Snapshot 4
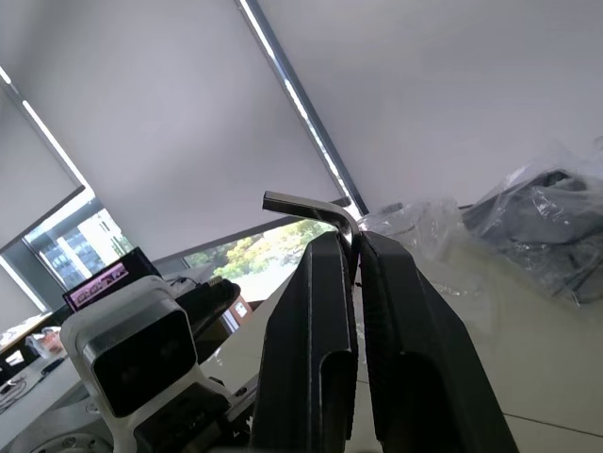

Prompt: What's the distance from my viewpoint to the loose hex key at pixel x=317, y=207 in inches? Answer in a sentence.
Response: The loose hex key at pixel x=317, y=207 sits 4.2 inches from the camera.

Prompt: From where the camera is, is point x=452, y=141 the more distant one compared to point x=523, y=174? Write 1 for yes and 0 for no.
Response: 1

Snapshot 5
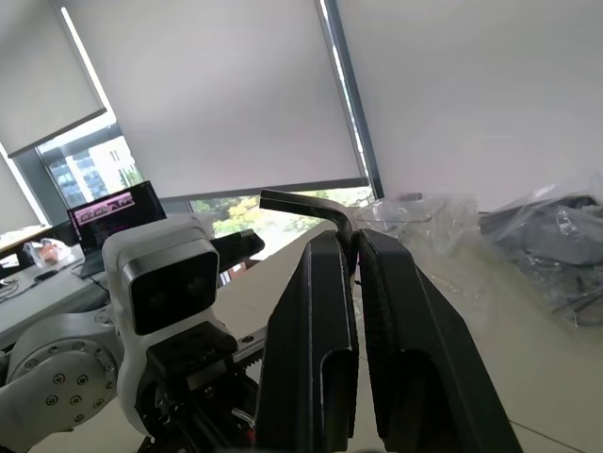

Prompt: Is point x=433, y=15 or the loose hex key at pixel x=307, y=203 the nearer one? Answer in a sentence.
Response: Between point x=433, y=15 and the loose hex key at pixel x=307, y=203, the one closer to the camera is the loose hex key at pixel x=307, y=203.

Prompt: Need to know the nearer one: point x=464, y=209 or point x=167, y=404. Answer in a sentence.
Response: Weighing point x=464, y=209 against point x=167, y=404 for camera distance, the nearer is point x=167, y=404.

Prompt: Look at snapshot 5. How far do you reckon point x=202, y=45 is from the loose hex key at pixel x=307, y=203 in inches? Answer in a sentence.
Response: As the crow flies, point x=202, y=45 to the loose hex key at pixel x=307, y=203 is 47.9 inches.

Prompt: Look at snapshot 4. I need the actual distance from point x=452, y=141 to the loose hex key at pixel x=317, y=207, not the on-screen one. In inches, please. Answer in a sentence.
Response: The straight-line distance between point x=452, y=141 and the loose hex key at pixel x=317, y=207 is 28.9 inches.

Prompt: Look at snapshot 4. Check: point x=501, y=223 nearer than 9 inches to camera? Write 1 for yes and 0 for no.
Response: 0

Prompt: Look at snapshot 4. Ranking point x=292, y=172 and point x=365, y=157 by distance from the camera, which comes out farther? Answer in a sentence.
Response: Given point x=292, y=172 and point x=365, y=157, the farther one from the lens is point x=292, y=172.

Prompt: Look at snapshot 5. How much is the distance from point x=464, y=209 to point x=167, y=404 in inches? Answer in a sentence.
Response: In the real scene, point x=464, y=209 and point x=167, y=404 are separated by 22.0 inches, point to point.

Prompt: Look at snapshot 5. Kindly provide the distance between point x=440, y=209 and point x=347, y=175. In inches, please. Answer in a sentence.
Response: In the real scene, point x=440, y=209 and point x=347, y=175 are separated by 17.0 inches, point to point.

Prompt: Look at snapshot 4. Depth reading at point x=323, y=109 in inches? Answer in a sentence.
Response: The estimated depth of point x=323, y=109 from the camera is 34.8 inches.

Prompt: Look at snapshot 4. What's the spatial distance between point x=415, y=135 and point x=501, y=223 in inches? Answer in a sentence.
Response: Measured in 3D, the distance from point x=415, y=135 to point x=501, y=223 is 14.3 inches.

